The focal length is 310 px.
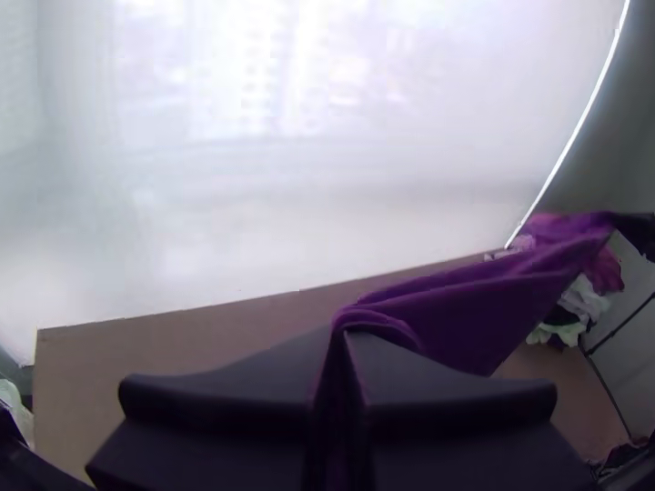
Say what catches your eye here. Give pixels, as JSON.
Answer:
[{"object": "broad window covering", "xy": [285, 182]}]

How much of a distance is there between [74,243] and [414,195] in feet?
2.773

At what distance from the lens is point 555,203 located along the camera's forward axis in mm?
948

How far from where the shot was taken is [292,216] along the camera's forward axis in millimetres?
725

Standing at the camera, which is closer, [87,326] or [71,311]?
[87,326]

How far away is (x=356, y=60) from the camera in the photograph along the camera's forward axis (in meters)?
0.512

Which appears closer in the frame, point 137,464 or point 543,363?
point 137,464

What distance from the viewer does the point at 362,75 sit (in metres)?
0.537

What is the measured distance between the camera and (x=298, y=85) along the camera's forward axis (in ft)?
1.697

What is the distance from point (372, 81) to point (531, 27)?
463 millimetres

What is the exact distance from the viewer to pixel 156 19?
33.2 cm

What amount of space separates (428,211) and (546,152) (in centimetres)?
51.2

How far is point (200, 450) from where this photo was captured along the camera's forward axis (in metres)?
0.035

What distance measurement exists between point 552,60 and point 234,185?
2.959 feet

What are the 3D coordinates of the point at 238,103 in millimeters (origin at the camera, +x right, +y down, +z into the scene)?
(-159, -255, 505)

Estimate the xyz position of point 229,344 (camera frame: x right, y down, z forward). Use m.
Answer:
(-0.168, 0.168, 0.501)

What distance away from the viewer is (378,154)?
2.226ft

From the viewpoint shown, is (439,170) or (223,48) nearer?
(223,48)
